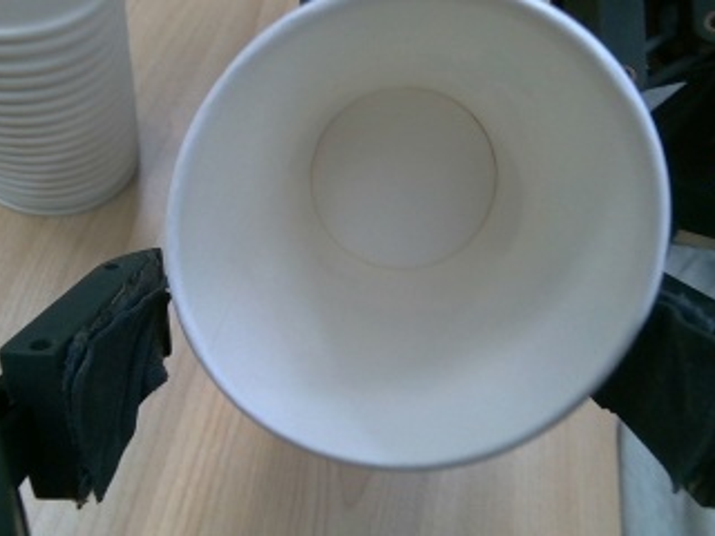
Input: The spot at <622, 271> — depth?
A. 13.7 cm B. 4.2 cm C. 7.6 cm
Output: C.
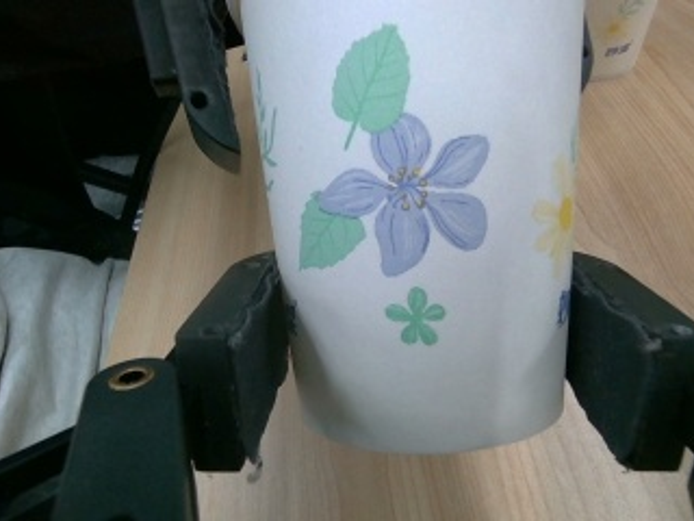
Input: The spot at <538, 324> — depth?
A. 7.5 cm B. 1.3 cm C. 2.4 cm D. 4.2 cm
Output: A.
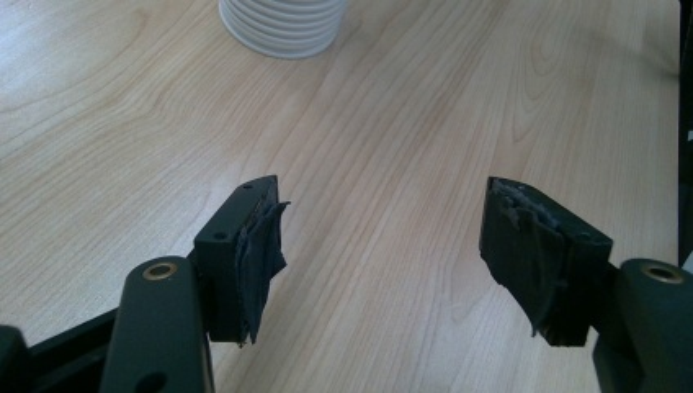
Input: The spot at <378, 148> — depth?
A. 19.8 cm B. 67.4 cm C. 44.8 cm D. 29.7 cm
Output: A.
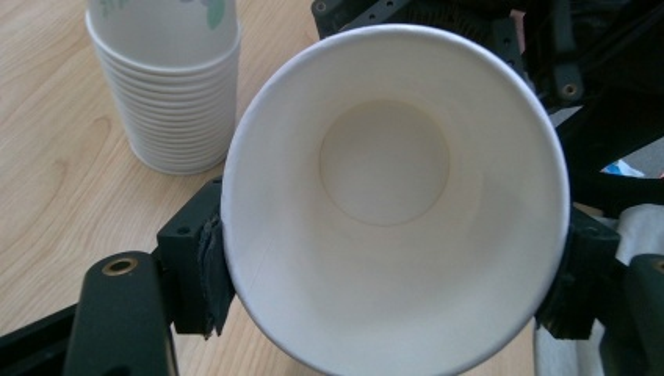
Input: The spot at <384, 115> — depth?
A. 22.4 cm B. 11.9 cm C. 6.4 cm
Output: B.
